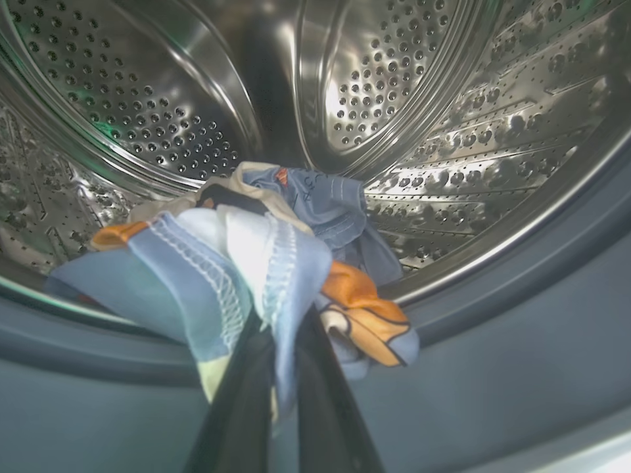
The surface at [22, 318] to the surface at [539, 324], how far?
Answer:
211 mm
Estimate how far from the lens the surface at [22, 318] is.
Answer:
121 mm
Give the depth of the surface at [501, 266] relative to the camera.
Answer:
149 mm
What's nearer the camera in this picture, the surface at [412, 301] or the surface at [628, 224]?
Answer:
the surface at [628, 224]
